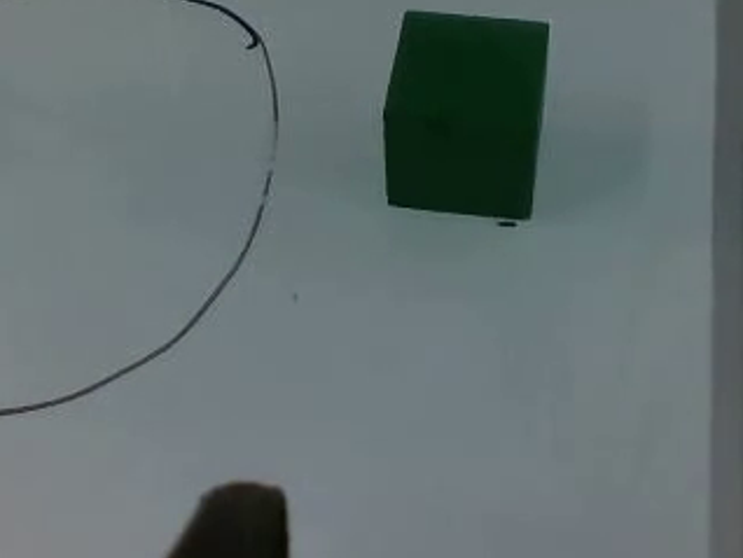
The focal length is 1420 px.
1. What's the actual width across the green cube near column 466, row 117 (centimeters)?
5.0 cm
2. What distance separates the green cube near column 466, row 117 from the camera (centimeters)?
45.1 cm
